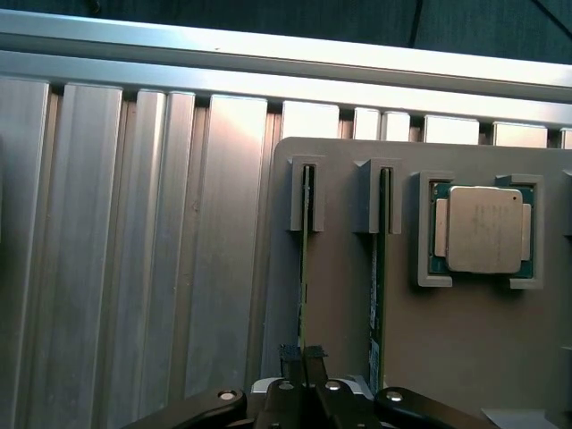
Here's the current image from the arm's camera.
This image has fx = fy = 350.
Order the spot at pixel (246,135) and the ram @ (304,242) by distance to the camera: which is closest?

The ram @ (304,242)

What's farther from the viewpoint: the processor @ (483,230) or the spot at pixel (511,70)?

The spot at pixel (511,70)

Depth check: which is nearer the camera, the spot at pixel (168,161) or the spot at pixel (147,21)?

The spot at pixel (168,161)

How far back from the lens is the spot at pixel (431,187) (inches)?

7.0 in

What depth does the camera see the spot at pixel (451,104) at (inches)?

7.8 in

Estimate the distance between the camera and the spot at pixel (115,411). Use inches.

7.3 in

The spot at pixel (168,161) and the ram @ (304,242): distance (inches)?

3.5 in

